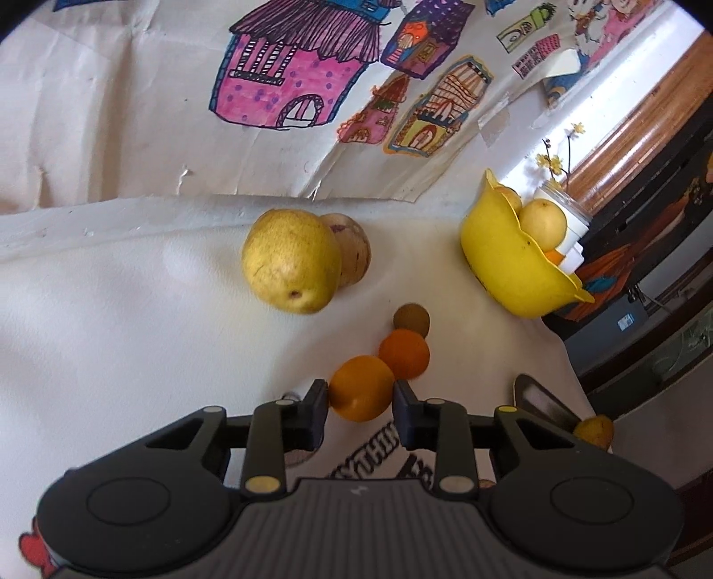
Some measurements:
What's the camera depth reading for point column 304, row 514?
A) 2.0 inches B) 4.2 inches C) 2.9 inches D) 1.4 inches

A)

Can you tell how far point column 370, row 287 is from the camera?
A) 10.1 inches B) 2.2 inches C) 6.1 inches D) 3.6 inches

A)

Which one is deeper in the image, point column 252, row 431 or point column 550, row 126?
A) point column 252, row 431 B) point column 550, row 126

B)

